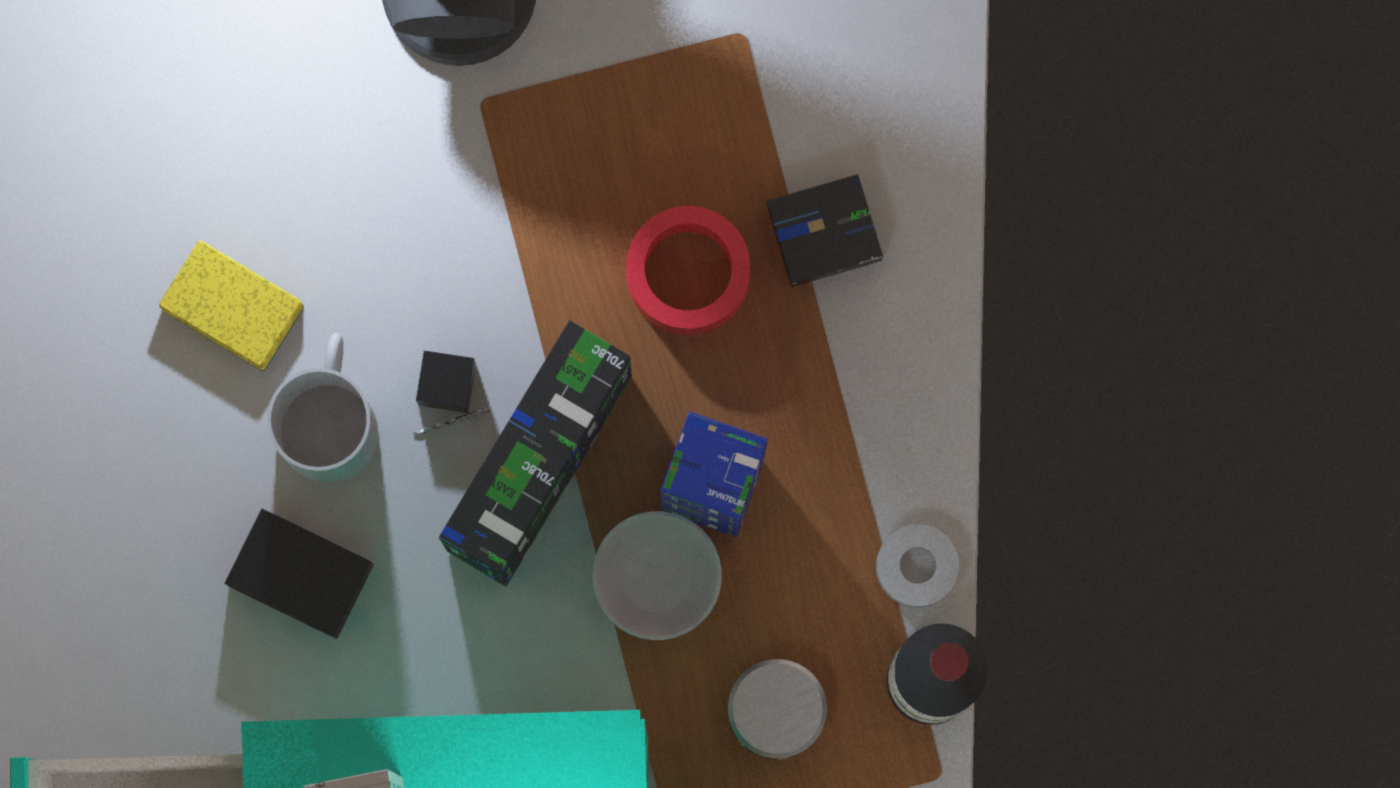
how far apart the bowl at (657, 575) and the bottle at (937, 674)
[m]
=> ~0.39 meters
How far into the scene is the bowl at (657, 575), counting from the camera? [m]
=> ~4.11 meters
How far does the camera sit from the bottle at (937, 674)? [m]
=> ~3.81 meters
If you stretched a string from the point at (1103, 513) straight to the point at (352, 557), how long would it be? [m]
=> ~1.02 meters
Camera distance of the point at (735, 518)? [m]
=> ~3.94 meters
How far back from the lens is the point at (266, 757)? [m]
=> ~3.71 meters
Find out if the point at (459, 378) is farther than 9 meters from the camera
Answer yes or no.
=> no
